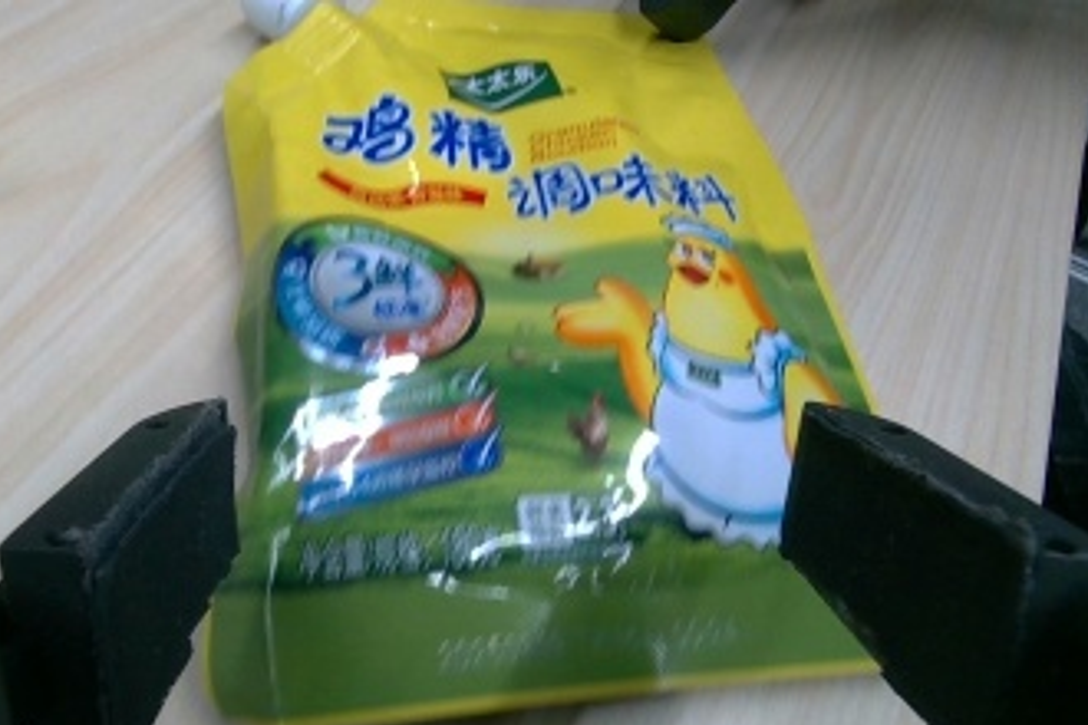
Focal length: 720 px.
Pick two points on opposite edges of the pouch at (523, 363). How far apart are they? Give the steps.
Actual size ≈ 13.3 cm
Endpoints: (245, 367), (851, 359)
Apparent size = √((851 − 245)² + (367 − 359)²) = 606 px
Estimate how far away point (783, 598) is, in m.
0.128
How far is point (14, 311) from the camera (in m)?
0.155
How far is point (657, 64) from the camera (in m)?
0.212
